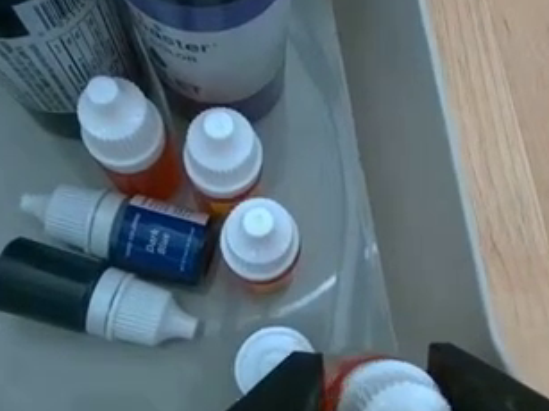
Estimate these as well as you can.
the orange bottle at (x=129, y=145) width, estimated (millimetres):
17
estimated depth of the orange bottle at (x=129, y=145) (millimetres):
125
